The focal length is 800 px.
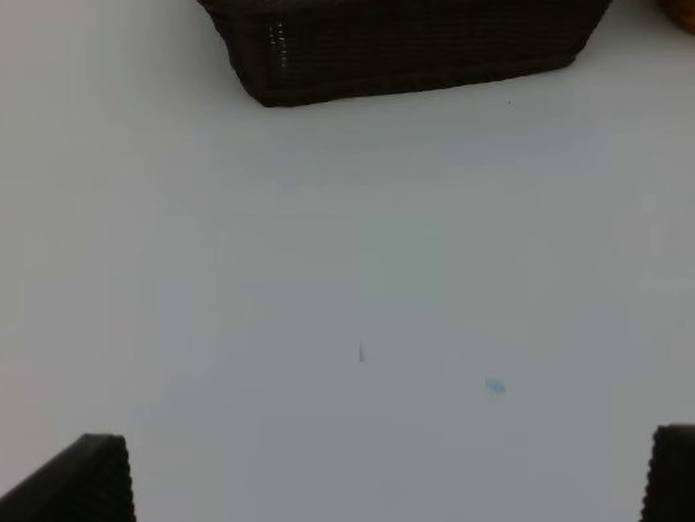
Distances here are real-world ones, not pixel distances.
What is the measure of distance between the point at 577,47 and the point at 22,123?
1.358 ft

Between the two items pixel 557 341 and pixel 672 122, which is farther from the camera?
pixel 672 122

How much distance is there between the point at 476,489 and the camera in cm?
40.9

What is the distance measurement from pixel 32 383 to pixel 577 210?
0.36 m

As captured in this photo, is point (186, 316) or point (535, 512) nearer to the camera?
point (535, 512)

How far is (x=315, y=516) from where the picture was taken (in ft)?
1.31

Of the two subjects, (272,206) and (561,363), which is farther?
(272,206)

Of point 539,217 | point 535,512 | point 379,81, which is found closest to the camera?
point 535,512

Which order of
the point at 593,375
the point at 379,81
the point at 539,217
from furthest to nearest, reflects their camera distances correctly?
1. the point at 379,81
2. the point at 539,217
3. the point at 593,375

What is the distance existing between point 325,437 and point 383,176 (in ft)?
0.67

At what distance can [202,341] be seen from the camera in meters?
0.46

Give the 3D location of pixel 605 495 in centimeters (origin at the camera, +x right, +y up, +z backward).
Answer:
(13.1, -11.9, -40.9)

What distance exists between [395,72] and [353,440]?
286 millimetres

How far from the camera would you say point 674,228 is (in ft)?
1.73

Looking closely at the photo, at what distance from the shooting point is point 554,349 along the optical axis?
464mm

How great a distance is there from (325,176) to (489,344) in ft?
0.56

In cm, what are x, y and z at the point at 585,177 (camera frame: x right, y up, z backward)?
(16.7, 5.8, -55.8)

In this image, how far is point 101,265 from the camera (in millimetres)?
497

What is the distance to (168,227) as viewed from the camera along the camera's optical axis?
0.52 metres

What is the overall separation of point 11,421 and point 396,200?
10.61 inches

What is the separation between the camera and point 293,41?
0.54 m

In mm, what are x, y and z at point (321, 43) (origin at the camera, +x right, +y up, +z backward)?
(-17, 148, -543)

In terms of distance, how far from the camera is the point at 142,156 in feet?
1.84
